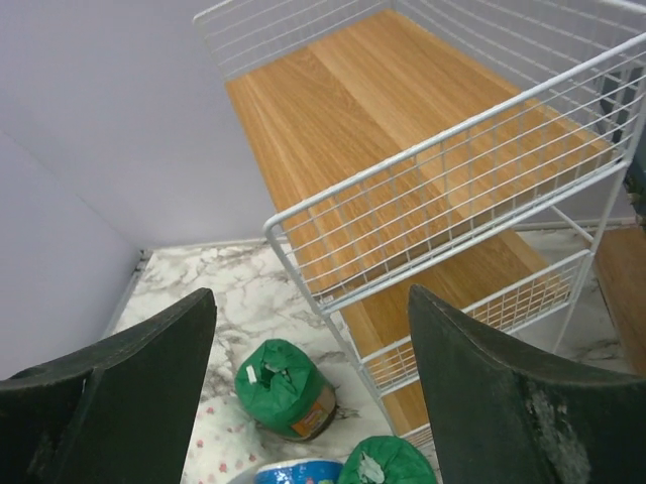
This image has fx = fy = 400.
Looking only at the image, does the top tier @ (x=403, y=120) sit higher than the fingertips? Yes
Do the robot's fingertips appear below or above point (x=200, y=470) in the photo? Above
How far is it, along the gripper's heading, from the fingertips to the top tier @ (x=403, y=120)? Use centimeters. Roughly 18 cm
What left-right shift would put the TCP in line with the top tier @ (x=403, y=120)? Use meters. 0.06 m right
